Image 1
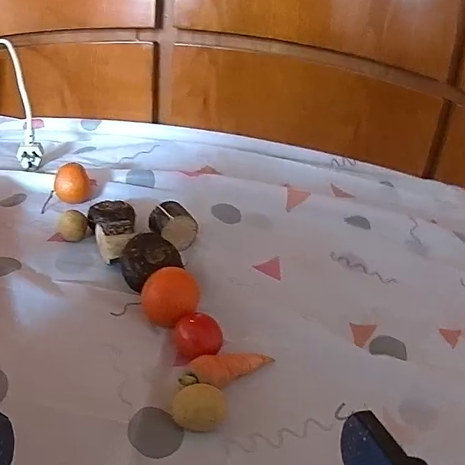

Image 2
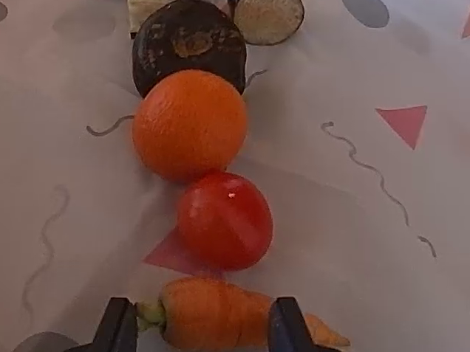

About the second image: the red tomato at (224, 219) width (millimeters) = 32
